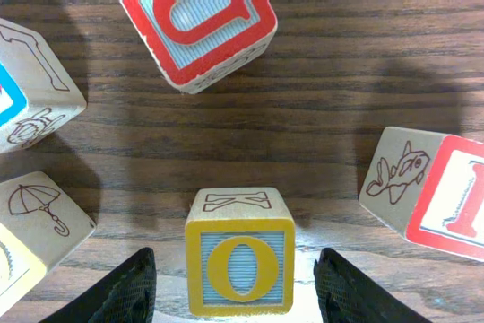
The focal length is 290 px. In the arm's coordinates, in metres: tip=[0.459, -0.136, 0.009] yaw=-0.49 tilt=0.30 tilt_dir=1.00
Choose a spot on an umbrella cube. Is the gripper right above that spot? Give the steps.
Umbrella cube: pixel (7, 238)
Where the gripper would land: (230, 264)
Error right in the picture: about -0.061 m
Error up in the picture: about 0.014 m
Picture right, in the arm's axes = (cos(yaw), sin(yaw)) = (cos(-0.49), sin(-0.49)) = (0.882, -0.471)
Picture up, in the arm's axes = (-sin(yaw), cos(yaw)) = (0.471, 0.882)
Move = error right * picture right + error up * picture up = -0.061 * (0.882, -0.471) + 0.014 * (0.471, 0.882) = (-0.047, 0.041) m
New position = tip + move = (0.459, -0.136) + (-0.047, 0.041) = (0.412, -0.095) m
Distance to move = sqrt((-0.047)^2 + 0.041^2) = 0.062 m
Lined up (within 0.02 m)? 0.062 >= 0.02, so no
